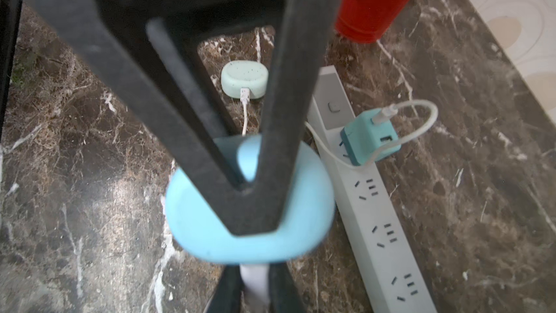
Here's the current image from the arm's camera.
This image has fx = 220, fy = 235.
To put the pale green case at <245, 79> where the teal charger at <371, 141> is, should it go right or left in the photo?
right
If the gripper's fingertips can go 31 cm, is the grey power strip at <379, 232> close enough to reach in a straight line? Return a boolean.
true
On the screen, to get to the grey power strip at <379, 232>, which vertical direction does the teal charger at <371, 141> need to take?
down
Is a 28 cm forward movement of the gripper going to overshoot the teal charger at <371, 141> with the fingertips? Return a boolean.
true
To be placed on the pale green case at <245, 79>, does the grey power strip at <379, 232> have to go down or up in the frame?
up
